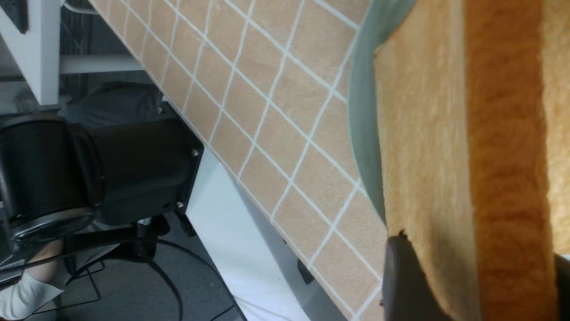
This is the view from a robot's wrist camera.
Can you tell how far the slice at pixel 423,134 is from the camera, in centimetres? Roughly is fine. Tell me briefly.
The range from the camera to the slice at pixel 423,134 is 12 cm.
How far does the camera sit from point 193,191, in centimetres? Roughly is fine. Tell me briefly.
The distance between the lens and point 193,191 is 43 cm.
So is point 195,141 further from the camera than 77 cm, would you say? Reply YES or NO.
NO
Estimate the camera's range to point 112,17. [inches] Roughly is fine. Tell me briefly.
The distance between the lens and point 112,17 is 19 in.
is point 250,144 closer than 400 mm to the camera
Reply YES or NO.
YES
